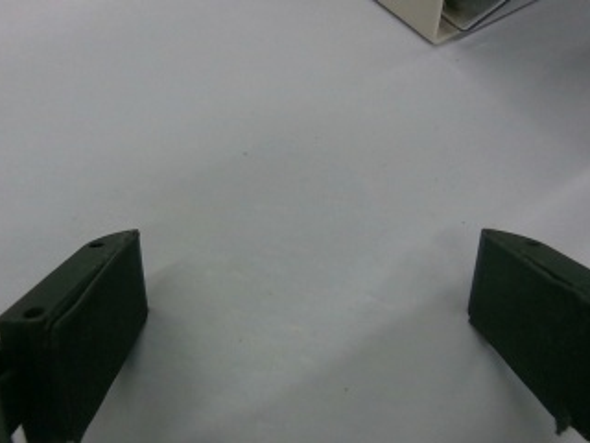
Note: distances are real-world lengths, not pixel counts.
distance from the point at (537,148) to the point at (461,39) is roughly 6 centimeters
The distance of the point at (43,52) from the point at (163,179) is about 9 centimeters.
The point at (43,52) is at a depth of 16 centimeters.
Relative to the camera, the point at (537,148) sits at a depth of 15 centimeters.
Measured from the camera, the point at (94,408) is 7 centimeters away.
The camera sees the point at (578,209) at a depth of 14 centimeters.
The distance between the lens and the point at (461,39) is 18 centimeters.
By my estimate, the point at (163,179) is 13 centimeters from the camera.
